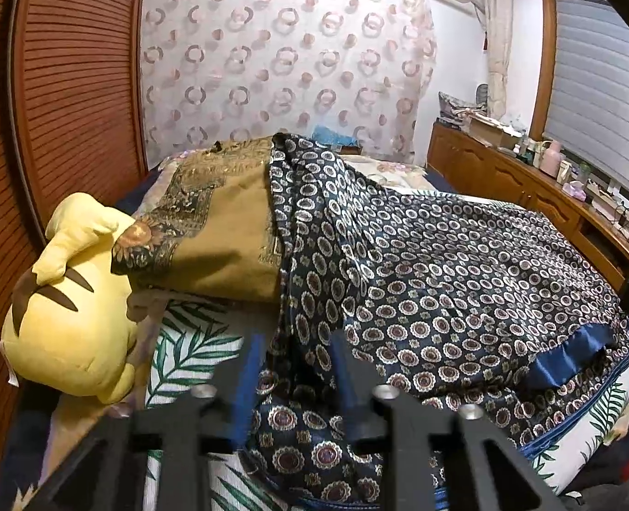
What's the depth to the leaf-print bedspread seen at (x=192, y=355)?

6.8 inches.

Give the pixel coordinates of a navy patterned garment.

(x=441, y=290)

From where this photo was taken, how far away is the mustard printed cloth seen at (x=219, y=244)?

7.4 inches.

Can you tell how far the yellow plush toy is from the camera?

11.5 inches.

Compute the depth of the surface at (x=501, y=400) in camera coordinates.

5.9 inches.

